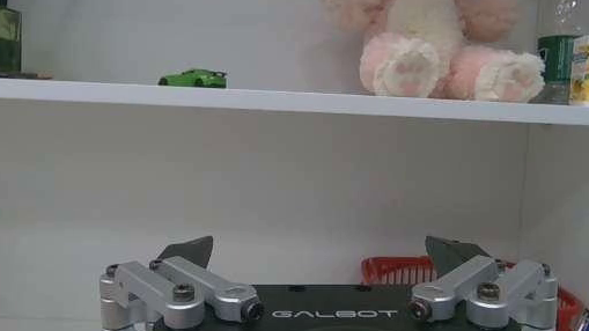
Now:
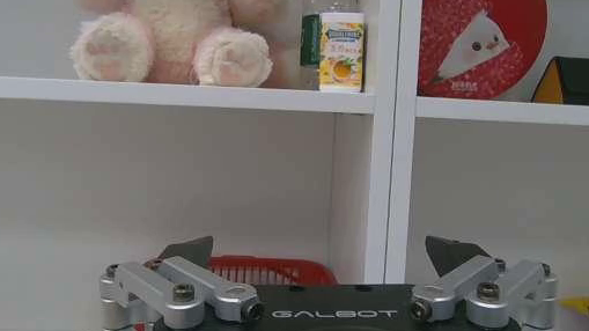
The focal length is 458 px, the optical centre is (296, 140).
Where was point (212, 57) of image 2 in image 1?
[497, 75]
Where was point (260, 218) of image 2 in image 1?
[457, 221]
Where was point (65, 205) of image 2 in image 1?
[278, 208]
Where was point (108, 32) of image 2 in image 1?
[419, 54]
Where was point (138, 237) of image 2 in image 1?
[344, 239]
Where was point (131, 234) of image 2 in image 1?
[338, 236]
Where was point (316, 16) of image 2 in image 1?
[567, 37]
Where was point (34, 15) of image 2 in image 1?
[256, 31]
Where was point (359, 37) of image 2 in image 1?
out of view
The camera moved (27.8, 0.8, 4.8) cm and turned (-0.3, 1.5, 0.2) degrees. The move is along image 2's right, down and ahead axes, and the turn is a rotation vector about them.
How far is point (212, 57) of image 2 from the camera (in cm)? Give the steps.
In image 1: (497, 75)
Lens distortion: small
Without the rotation = (497, 75) rotated by (0.3, -1.5, -0.2) degrees = (483, 73)
Shift in x = 483 - 212 = 271 px
Pixels from centre = 483 - 296 = 187 px
Depth = (focal length × move right - pixels from centre × move ahead) / shift = (458 × 27.8 - 187 × 4.8) / 271 = (12732.4 - 897.6) / 271 = 11834.8 / 271 = 43.7 cm
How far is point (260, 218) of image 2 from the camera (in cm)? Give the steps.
In image 1: (457, 221)
Lens distortion: small
Without the rotation = (457, 221) rotated by (0.3, -1.5, -0.2) degrees = (444, 217)
Shift in x = 444 - 260 = 184 px
Pixels from centre = 444 - 296 = 148 px
Depth = (focal length × move right - pixels from centre × move ahead) / shift = (458 × 27.8 - 148 × 4.8) / 184 = (12732.4 - 710.4) / 184 = 12022 / 184 = 65.3 cm
